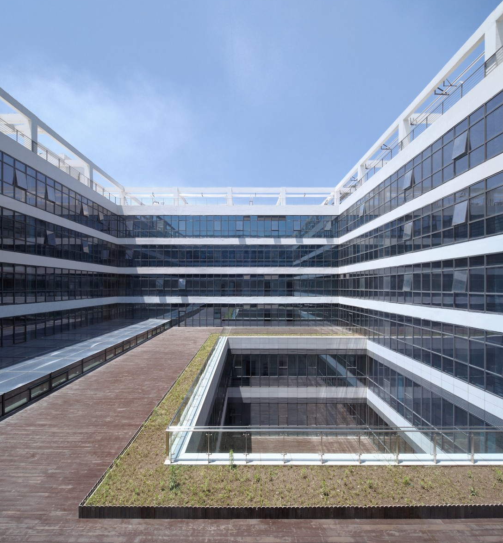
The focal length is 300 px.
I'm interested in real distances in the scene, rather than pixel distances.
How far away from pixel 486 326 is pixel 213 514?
40.8 ft

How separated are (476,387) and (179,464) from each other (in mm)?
12774

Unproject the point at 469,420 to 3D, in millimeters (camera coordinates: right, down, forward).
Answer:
(9733, 6643, 13575)

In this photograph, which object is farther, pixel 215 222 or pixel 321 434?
pixel 215 222

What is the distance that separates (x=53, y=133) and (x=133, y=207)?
39.6 feet

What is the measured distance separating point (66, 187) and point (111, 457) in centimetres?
2347

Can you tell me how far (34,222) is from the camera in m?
20.9

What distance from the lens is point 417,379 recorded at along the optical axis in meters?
17.6

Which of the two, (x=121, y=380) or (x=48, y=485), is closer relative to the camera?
(x=48, y=485)

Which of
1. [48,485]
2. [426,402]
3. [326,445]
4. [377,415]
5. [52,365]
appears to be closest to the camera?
[48,485]

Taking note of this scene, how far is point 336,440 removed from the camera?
8.51 m

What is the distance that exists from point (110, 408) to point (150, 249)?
25.4 m

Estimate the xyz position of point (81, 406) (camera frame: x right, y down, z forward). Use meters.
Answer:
(-6.29, 4.97, 11.10)

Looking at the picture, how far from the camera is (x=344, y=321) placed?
31.1 m

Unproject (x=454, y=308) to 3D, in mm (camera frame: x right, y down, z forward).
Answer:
(9686, 1771, 14487)

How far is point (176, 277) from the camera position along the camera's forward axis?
34.0 meters

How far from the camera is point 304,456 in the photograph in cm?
829

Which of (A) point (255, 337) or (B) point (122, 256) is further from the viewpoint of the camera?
(B) point (122, 256)

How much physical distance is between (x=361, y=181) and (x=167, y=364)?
2219 centimetres

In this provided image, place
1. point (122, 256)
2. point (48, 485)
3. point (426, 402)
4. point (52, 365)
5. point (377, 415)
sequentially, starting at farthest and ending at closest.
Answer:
point (122, 256)
point (377, 415)
point (426, 402)
point (52, 365)
point (48, 485)

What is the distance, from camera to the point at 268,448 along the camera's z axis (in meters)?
8.29

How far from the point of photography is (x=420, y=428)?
817 centimetres

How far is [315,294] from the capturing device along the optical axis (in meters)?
33.5
